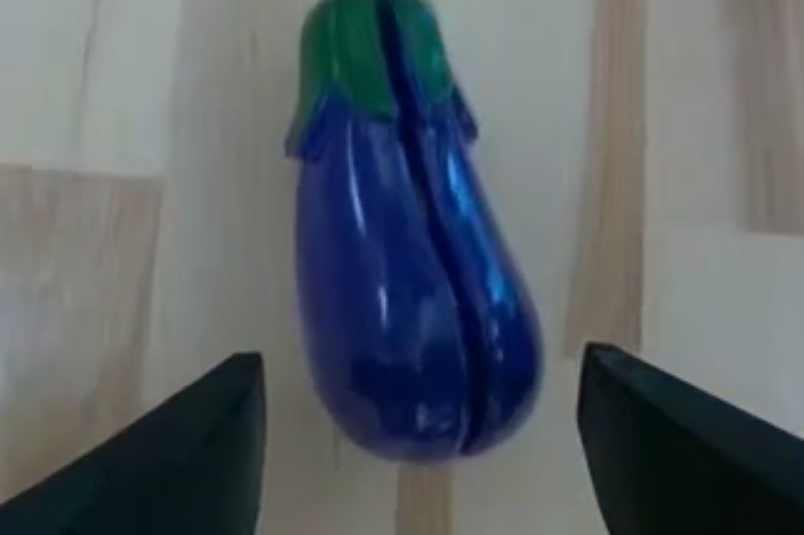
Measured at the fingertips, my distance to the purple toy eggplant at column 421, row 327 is 0.8 centimeters.
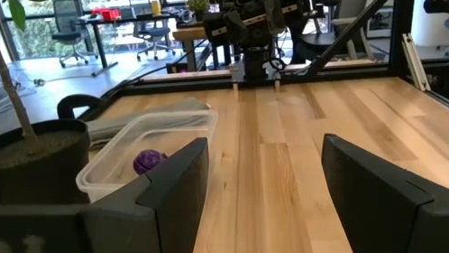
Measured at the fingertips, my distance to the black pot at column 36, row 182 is 30.4 centimeters.
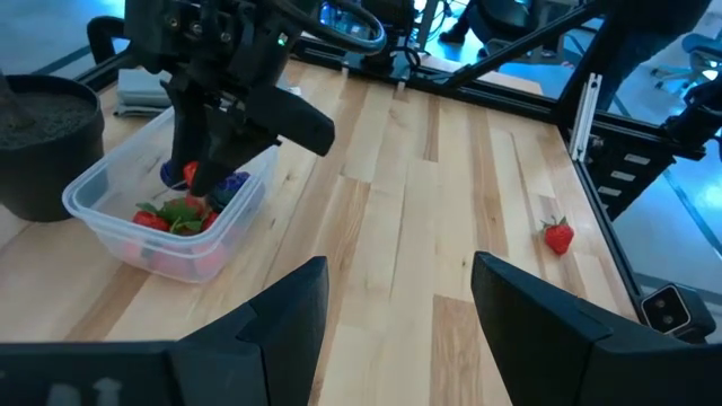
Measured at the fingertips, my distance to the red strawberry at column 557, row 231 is 39.8 centimeters.
